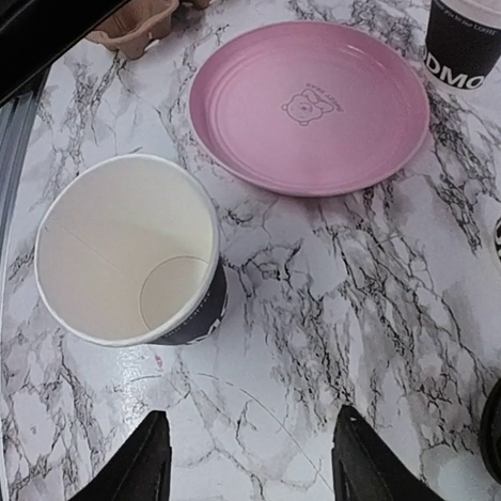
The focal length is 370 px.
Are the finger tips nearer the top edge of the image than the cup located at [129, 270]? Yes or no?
no

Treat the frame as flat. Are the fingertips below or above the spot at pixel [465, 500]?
above

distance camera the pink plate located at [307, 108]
about 29.6 centimeters

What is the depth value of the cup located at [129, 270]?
about 23.3 centimeters

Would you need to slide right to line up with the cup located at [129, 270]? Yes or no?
no

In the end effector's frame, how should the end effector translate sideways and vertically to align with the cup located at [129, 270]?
left by 7.8 centimeters and down by 3.1 centimeters

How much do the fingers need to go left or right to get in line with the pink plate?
right by 5.1 centimeters

